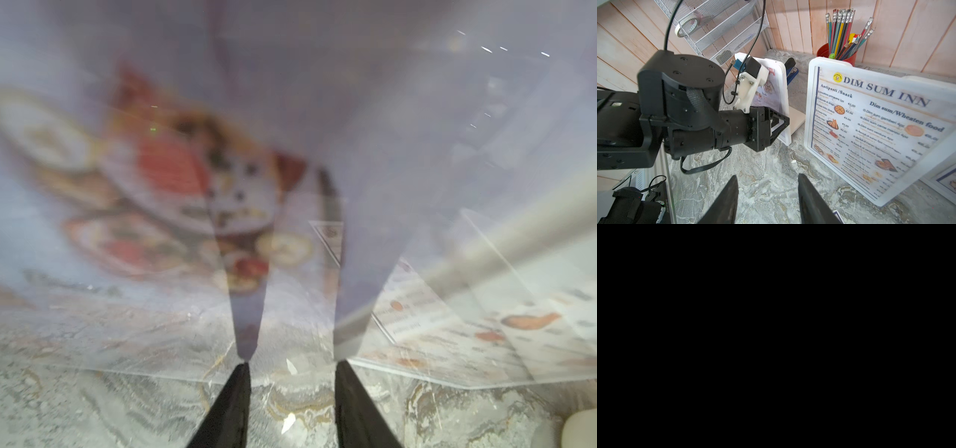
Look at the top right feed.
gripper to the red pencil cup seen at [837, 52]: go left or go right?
right

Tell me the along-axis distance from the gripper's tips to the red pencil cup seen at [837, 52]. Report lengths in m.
0.302

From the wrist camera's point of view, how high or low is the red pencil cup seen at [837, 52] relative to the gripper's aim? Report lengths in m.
0.068 up

